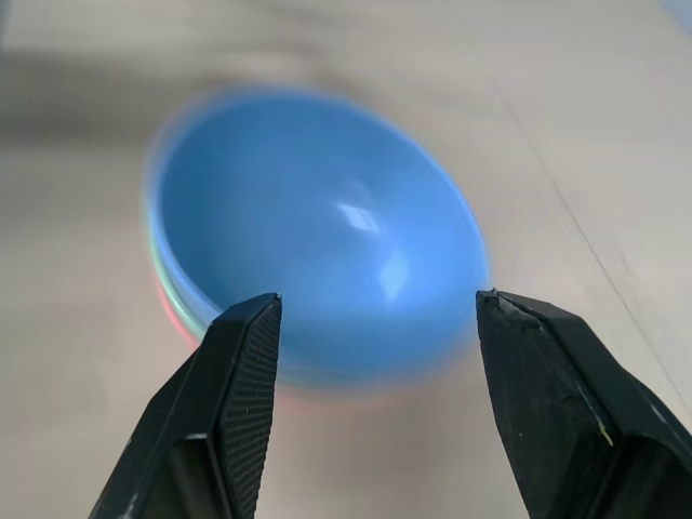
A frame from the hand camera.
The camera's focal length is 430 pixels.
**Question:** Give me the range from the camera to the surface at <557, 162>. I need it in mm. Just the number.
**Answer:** 365

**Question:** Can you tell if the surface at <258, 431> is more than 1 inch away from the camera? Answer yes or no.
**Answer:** Yes.

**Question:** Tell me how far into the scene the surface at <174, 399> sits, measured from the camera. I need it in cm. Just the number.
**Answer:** 6.4

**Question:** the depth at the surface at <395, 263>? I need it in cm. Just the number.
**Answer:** 22.4

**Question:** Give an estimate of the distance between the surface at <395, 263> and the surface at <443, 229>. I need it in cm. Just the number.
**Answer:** 3.0

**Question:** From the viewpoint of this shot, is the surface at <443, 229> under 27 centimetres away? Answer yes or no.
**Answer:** Yes.

